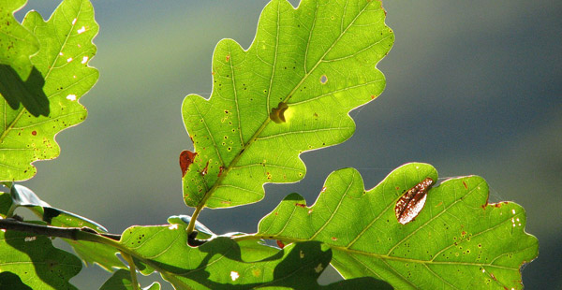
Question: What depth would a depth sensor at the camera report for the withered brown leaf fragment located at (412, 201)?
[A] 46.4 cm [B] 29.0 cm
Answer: [B]

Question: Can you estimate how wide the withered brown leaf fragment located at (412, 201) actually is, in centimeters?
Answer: 0.8 cm.

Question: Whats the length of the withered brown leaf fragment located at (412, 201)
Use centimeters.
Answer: 1.9 cm.

